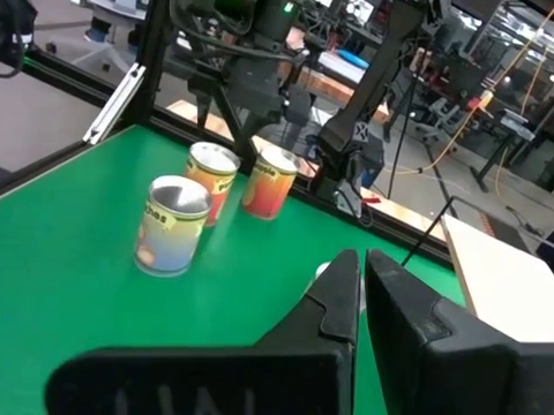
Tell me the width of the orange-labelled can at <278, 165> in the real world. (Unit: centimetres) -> 6.5
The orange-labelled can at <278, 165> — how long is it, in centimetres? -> 11.7
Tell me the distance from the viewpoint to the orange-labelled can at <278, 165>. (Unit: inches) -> 23.2
